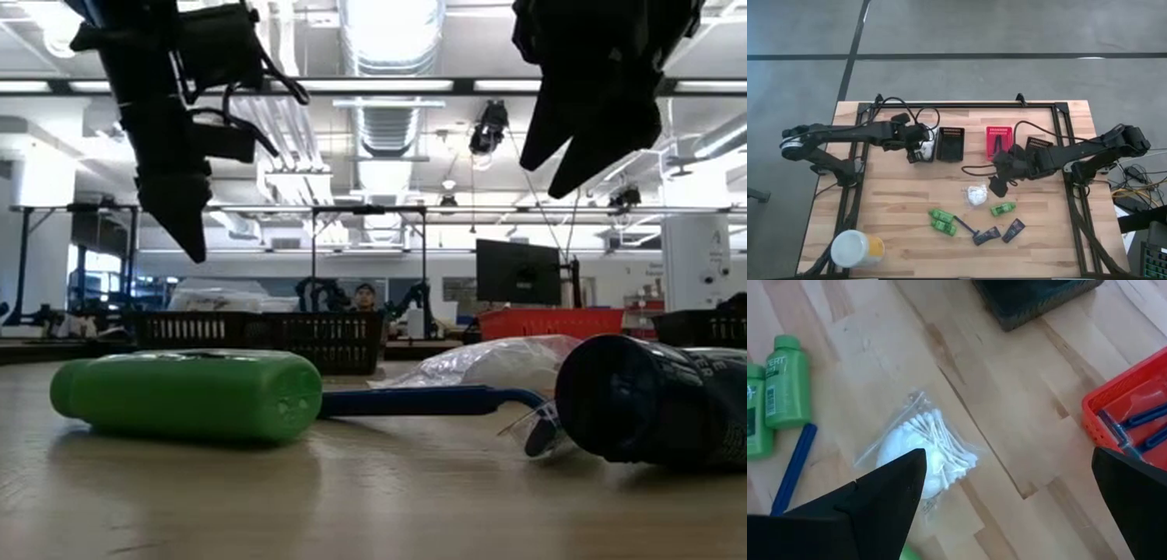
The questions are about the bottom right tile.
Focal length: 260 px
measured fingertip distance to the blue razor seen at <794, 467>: 0.243 metres
